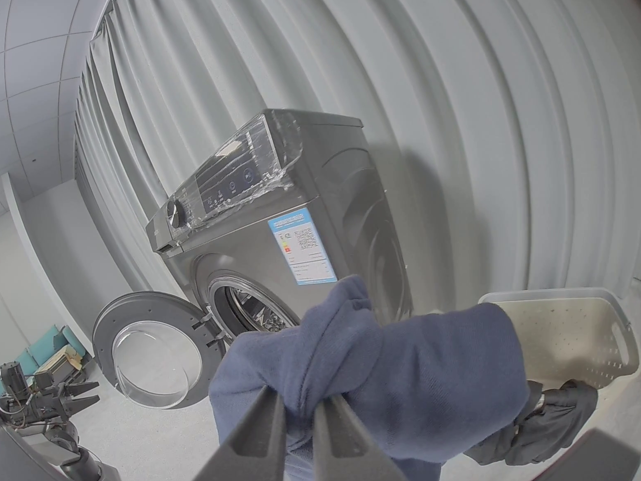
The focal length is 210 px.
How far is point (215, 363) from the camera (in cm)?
64.4
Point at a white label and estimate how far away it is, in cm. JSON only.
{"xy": [295, 233], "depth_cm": 28.5}
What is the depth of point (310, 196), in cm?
25.7
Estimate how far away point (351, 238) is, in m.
0.324
